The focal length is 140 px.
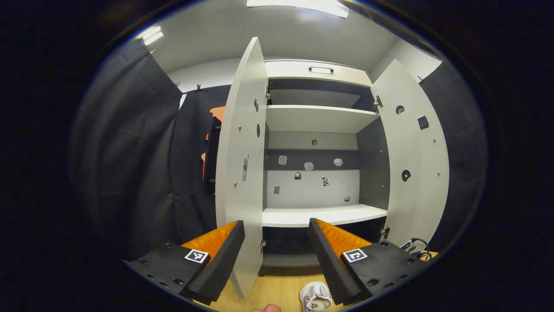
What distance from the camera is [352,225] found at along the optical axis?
553 mm

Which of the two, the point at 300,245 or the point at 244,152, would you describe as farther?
the point at 300,245

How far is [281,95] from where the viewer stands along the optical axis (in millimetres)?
609

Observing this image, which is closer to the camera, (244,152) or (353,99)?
(244,152)

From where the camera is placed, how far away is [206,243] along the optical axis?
84mm

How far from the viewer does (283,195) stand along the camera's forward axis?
62.0cm

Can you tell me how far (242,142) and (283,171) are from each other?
1.460 feet

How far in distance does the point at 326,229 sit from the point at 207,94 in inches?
53.18

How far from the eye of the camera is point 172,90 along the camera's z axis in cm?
75.2

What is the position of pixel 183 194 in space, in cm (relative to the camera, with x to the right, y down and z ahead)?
(-65.4, 28.8, 78.6)

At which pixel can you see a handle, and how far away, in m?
(320,70), 0.486 m

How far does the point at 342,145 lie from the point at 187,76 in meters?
2.22

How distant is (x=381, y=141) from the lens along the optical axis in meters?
0.43

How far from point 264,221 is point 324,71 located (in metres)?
0.72

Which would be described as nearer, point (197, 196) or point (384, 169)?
point (384, 169)

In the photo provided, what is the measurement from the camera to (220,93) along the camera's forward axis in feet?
3.35

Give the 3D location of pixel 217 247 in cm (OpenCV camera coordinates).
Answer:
(-4.8, 8.2, 8.4)

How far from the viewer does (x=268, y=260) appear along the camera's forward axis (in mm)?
409
